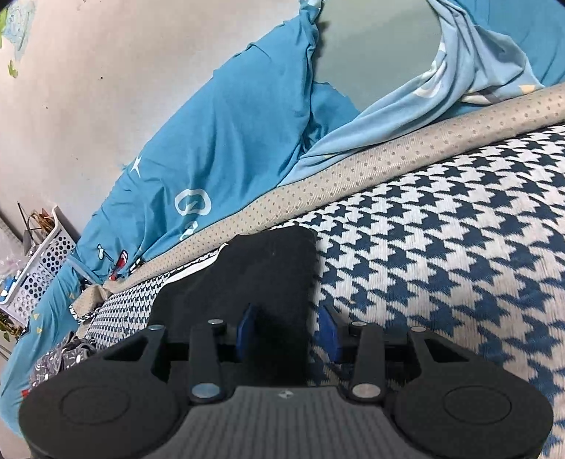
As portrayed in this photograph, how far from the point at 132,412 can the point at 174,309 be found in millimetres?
190

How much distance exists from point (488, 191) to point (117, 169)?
0.651 m

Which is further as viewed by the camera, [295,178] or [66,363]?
[66,363]

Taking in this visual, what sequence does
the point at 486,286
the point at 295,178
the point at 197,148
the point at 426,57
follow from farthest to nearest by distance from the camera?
the point at 197,148, the point at 295,178, the point at 426,57, the point at 486,286

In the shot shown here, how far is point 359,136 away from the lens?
0.228 meters

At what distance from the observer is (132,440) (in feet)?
0.112

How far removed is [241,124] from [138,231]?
31.1 centimetres

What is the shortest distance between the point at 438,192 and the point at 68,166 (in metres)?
0.822

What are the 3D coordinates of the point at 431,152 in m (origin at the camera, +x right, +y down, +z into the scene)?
(0.120, -0.064, 0.192)

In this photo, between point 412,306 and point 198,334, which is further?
point 412,306

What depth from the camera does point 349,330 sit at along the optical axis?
0.308ft

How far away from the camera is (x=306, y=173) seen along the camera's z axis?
0.886ft

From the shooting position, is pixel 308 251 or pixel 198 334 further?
pixel 308 251

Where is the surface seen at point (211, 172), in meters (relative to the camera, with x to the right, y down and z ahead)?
(-0.091, -0.074, 0.339)

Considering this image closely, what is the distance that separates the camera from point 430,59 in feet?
0.586

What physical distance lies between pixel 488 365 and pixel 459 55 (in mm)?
228

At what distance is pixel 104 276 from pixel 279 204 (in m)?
0.665

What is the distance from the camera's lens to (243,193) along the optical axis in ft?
1.081

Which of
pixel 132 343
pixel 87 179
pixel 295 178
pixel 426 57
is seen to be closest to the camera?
pixel 132 343

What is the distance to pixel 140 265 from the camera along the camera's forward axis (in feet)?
1.660

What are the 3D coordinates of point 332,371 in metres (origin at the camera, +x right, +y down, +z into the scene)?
(0.027, 0.076, 0.131)

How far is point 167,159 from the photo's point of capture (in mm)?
357

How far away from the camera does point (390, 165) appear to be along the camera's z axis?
0.700 ft
